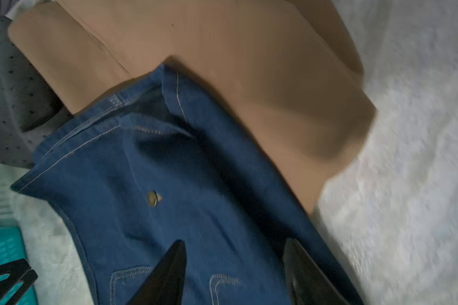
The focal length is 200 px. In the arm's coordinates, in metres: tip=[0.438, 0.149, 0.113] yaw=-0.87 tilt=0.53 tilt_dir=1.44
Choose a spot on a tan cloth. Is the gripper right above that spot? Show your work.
Tan cloth: at (175, 7)
Spot straight below the gripper: (264, 193)
Offset right in the image ~ -0.073 m
Offset up in the image ~ 0.151 m
Image right, in the arm's axes = (cos(yaw), sin(yaw)) = (cos(-0.87), sin(-0.87)) = (0.645, -0.764)
Image up, in the arm's axes = (-sin(yaw), cos(yaw)) = (0.764, 0.645)
Move = offset right * image right + offset up * image up = -0.073 * (0.645, -0.764) + 0.151 * (0.764, 0.645) = (0.068, 0.153) m
New position = tip + move = (0.438, 0.149) + (0.068, 0.153) = (0.506, 0.302) m
Length of the move = sqrt(0.068**2 + 0.153**2) = 0.167 m
Lined up (within 0.02 m)? 0.167 >= 0.02, so no
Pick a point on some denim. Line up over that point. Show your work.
Denim: at (157, 139)
Spot straight below the gripper: (264, 193)
Offset right in the image ~ -0.092 m
Offset up in the image ~ 0.044 m
Image right, in the arm's axes = (cos(yaw), sin(yaw)) = (cos(-0.87), sin(-0.87)) = (0.645, -0.764)
Image up, in the arm's axes = (-sin(yaw), cos(yaw)) = (0.764, 0.645)
Move = offset right * image right + offset up * image up = -0.092 * (0.645, -0.764) + 0.044 * (0.764, 0.645) = (-0.026, 0.099) m
New position = tip + move = (0.438, 0.149) + (-0.026, 0.099) = (0.412, 0.248) m
Length of the move = sqrt((-0.026)**2 + 0.099**2) = 0.102 m
Lined up before moving (within 0.02 m)? 0.102 >= 0.02, so no
